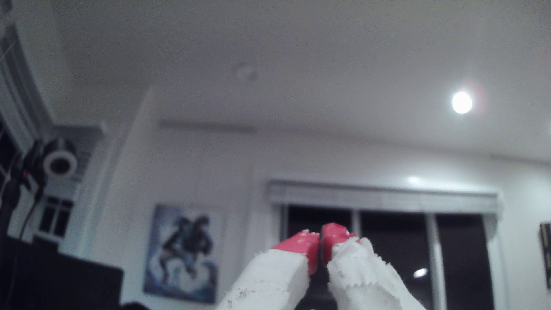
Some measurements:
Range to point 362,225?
The depth is 1.567 m.
